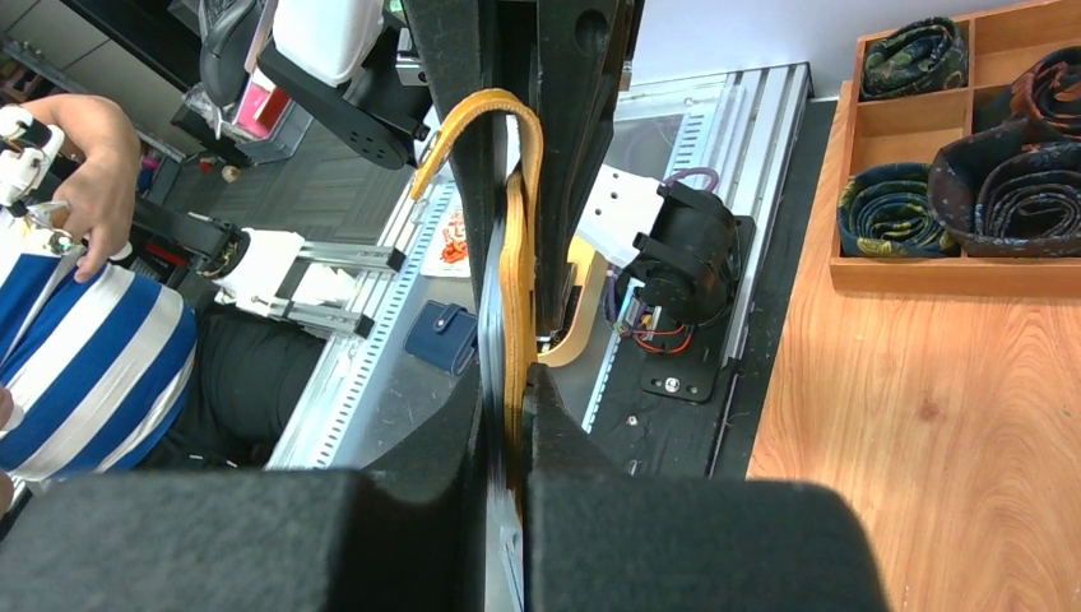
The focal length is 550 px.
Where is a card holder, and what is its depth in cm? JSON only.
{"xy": [440, 341], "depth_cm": 67.3}
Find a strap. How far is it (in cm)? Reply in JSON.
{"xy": [493, 101], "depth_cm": 12.4}
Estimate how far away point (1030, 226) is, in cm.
40.0
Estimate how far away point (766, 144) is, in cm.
59.1
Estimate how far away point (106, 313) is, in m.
0.874
